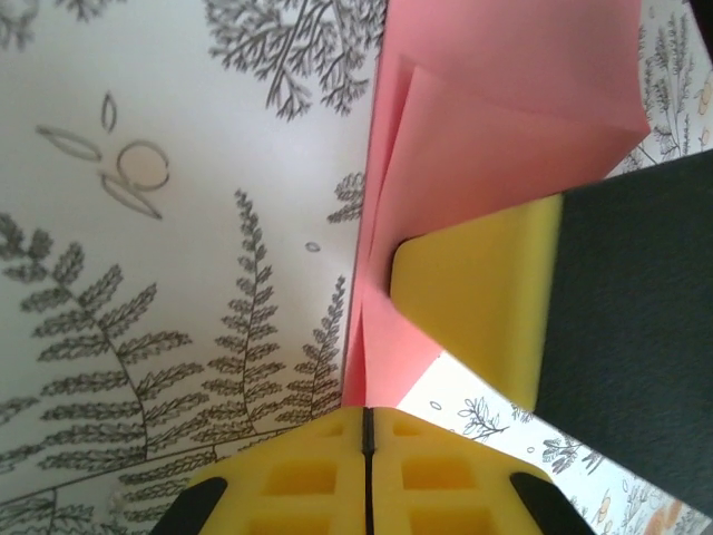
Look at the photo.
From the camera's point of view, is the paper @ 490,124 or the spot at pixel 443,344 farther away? That would be the paper @ 490,124.
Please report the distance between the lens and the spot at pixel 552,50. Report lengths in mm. I'd estimate 120mm.
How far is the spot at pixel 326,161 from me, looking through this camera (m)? Depth: 0.086m.
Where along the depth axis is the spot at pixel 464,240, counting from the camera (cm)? The depth is 8.0cm.
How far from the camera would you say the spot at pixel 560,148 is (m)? It's about 0.132m away.
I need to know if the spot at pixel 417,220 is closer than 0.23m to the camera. Yes
